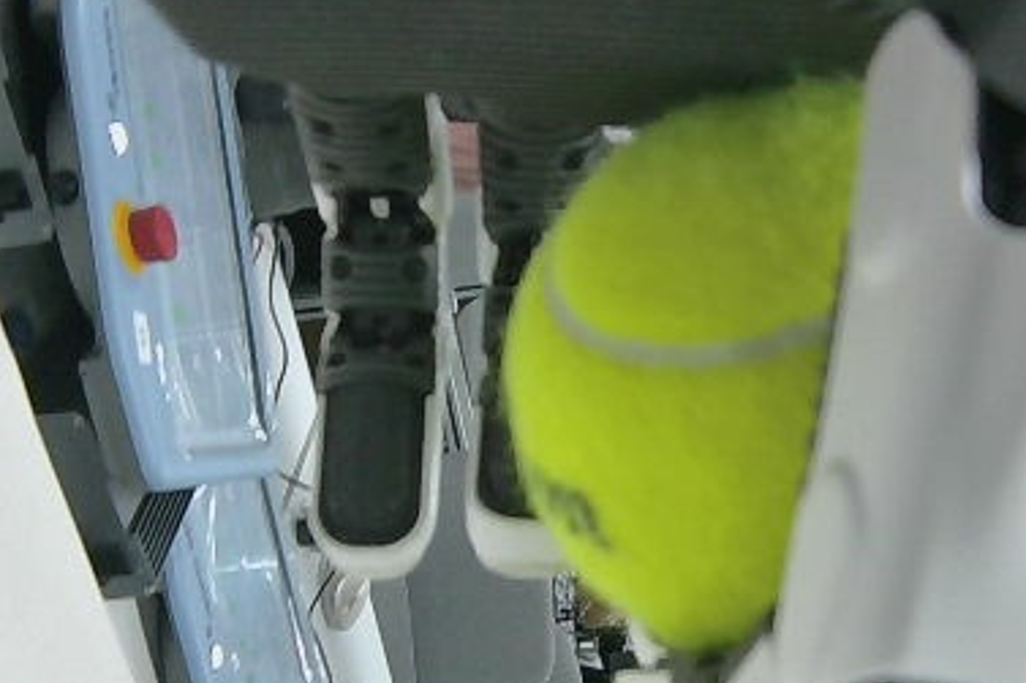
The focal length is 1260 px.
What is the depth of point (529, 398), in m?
0.11
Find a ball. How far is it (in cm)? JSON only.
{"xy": [695, 374], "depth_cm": 10.0}
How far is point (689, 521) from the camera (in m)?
0.10
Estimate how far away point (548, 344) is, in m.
0.11
